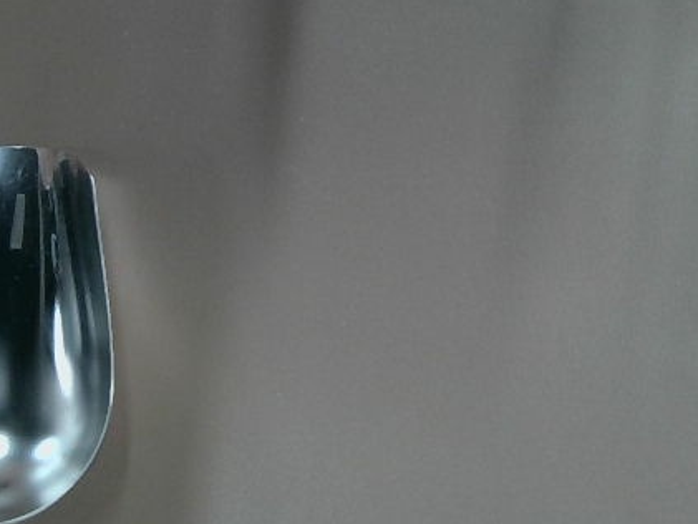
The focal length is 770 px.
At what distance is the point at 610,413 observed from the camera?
316 millimetres

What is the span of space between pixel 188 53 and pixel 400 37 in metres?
0.084

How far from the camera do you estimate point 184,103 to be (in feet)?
1.003

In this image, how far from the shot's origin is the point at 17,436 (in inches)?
10.78

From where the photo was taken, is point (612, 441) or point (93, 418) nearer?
point (93, 418)

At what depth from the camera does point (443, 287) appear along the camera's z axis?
12.28 inches

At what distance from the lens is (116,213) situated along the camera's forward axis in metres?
0.306

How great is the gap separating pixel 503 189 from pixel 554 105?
38mm

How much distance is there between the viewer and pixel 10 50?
0.992ft

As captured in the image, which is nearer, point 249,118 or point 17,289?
point 17,289

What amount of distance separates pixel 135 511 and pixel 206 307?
0.090 metres

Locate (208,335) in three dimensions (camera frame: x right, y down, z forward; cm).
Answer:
(-5.7, 3.0, 30.8)

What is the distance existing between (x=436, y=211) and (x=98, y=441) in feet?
0.524

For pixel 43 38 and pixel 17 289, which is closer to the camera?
pixel 17 289

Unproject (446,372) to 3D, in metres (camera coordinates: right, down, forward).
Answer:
(0.039, 0.045, 0.313)

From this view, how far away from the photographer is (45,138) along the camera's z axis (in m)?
0.304

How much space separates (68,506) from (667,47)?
0.995ft

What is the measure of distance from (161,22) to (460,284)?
0.158 m

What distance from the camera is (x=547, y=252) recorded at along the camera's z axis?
1.028ft

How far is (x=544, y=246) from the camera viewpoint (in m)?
0.313

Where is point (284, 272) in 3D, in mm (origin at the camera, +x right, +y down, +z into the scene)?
(-26, 4, 309)
